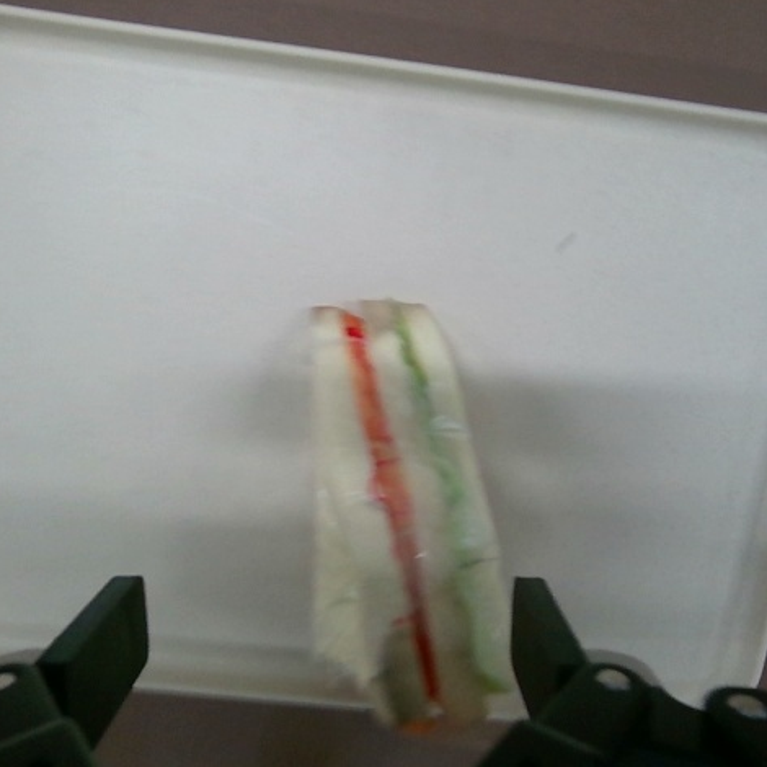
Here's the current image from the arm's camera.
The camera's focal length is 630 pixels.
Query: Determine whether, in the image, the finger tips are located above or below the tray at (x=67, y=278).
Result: below
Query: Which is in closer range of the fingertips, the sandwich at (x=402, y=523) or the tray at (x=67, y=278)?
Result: sandwich
